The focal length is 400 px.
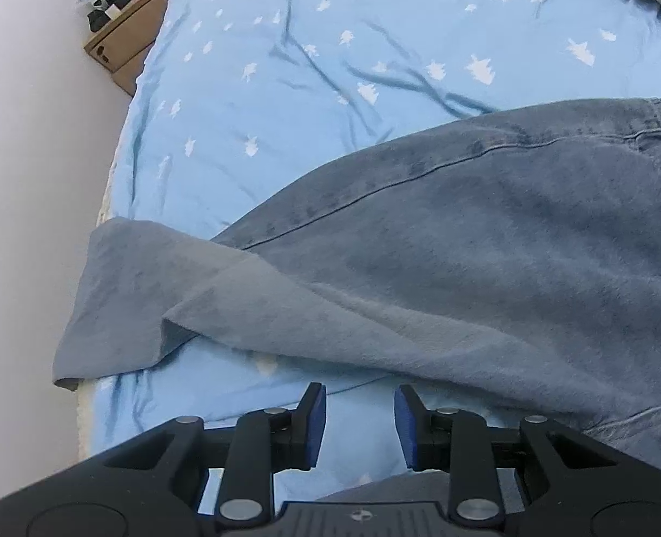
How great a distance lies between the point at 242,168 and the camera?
1.434 ft

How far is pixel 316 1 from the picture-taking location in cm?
53.8

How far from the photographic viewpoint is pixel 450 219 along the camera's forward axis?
0.920 ft

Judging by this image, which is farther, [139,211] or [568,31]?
[139,211]

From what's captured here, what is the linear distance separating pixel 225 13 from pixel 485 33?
0.538 metres

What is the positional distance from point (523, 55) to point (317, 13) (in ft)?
1.064

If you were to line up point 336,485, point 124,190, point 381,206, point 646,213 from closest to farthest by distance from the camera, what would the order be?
point 646,213 < point 336,485 < point 381,206 < point 124,190

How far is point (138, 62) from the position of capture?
1.167m

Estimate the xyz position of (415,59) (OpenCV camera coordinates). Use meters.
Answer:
(0.088, -0.232, 0.394)

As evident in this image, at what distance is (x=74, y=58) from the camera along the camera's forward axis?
3.366 ft

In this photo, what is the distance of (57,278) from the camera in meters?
0.882

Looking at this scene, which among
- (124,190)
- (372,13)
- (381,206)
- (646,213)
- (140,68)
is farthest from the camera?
(140,68)

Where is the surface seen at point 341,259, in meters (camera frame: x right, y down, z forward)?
(0.008, -0.007, 0.312)

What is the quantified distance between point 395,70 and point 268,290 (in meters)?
0.287

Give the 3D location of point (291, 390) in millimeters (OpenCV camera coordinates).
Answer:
(-33, 98, 315)

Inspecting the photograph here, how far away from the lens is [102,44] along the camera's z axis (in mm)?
1068

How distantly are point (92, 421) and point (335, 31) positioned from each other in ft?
1.899

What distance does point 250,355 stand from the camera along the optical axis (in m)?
0.340

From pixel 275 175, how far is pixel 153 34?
111.2cm

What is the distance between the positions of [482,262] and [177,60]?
26.99 inches

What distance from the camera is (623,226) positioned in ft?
0.666

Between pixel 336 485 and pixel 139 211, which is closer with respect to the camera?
pixel 336 485

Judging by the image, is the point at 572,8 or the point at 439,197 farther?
the point at 572,8
